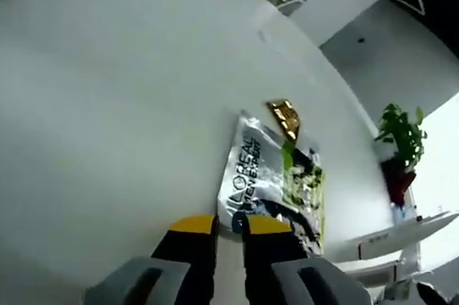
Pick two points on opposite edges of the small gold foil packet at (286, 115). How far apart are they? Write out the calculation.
Real size ≈ 5.7 cm
Edge pixels: (277, 100), (298, 135)
Apparent size = √((298 - 277)² + (135 - 100)²) = 41 px
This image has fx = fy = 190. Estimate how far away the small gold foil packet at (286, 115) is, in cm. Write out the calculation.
Depth = focal length × real size / apparent size = 190 × 5.7 / 41 = 26.4 cm
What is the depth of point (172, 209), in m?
0.110
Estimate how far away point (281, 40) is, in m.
0.467
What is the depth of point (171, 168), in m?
0.124
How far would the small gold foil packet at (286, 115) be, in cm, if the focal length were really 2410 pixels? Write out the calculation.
Depth = focal length × real size / apparent size = 2410 × 5.7 / 41 = 335.0 cm
